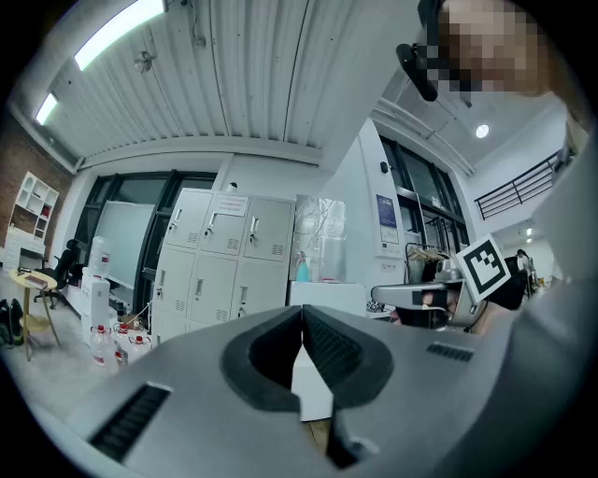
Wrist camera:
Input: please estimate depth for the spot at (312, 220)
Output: It's about 1.089 m away.
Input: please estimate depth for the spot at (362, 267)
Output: It's about 1.481 m away.
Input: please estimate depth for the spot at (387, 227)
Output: It's about 1.667 m away.
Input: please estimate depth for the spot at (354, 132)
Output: It's about 1.154 m away.
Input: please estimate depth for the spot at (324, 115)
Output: It's about 1.209 m away.
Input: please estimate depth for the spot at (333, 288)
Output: It's about 0.838 m away.
